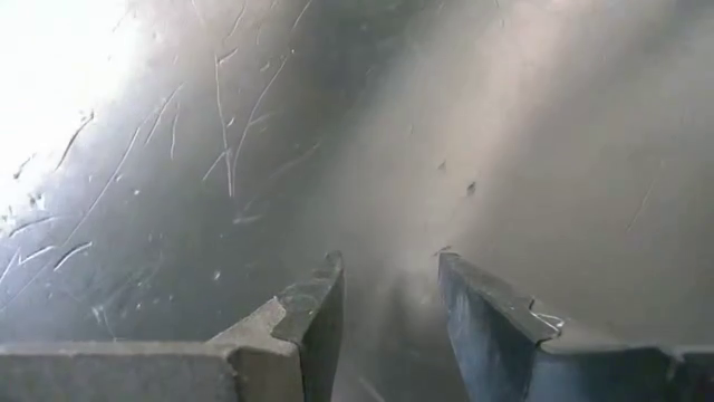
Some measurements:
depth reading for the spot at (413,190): 17 cm
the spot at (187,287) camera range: 16 cm
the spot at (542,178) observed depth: 17 cm
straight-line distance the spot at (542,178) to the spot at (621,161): 4 cm
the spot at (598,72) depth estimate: 19 cm
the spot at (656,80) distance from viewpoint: 18 cm
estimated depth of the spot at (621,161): 17 cm
